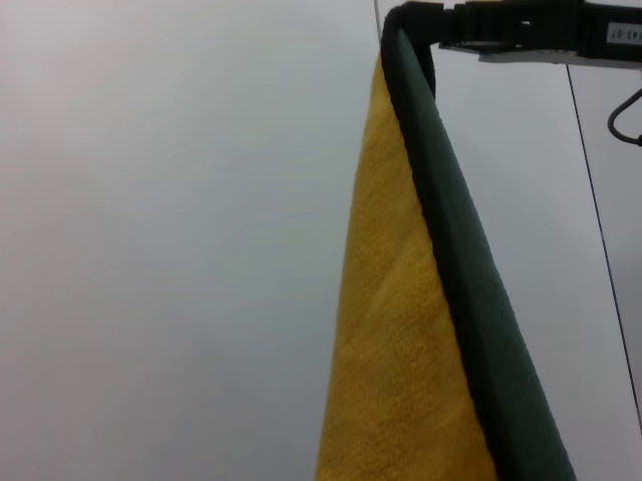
The depth of the spot at (522,238) exceeds that of the spot at (18,290) by 27.6 cm.
Weighing the spot at (238,299) against the spot at (532,282) for camera distance, the nearer is the spot at (238,299).
Relative to the camera, the spot at (78,196) sits at a depth of 47.2 cm.
The camera sees the spot at (538,206) at a depth of 73.8 cm.
The camera is separated from the spot at (124,245) by 48.3 cm.
